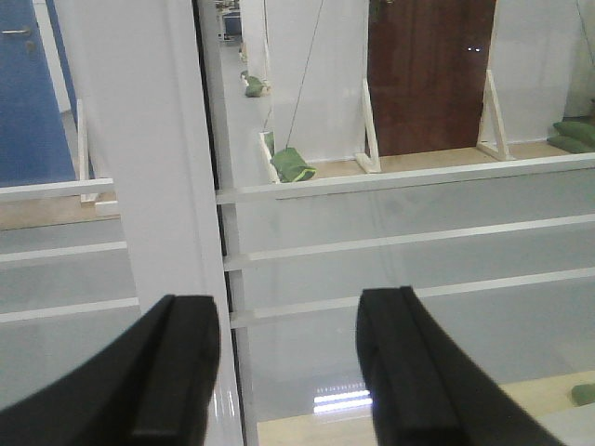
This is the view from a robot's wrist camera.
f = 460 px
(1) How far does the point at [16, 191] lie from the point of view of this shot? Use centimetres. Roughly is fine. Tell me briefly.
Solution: The camera is separated from the point at [16, 191] by 39 cm.
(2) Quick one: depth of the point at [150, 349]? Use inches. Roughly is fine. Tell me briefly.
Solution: The distance between the lens and the point at [150, 349] is 4 in.
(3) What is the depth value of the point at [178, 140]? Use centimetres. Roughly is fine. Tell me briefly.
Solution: The distance between the lens and the point at [178, 140] is 35 cm.
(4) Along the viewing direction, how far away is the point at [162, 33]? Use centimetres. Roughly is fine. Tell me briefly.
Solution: The point at [162, 33] appears at a camera distance of 32 cm.
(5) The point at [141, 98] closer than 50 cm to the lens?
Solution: Yep
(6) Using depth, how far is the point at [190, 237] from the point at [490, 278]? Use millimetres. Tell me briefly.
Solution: The Euclidean distance from the point at [190, 237] to the point at [490, 278] measures 284 mm.
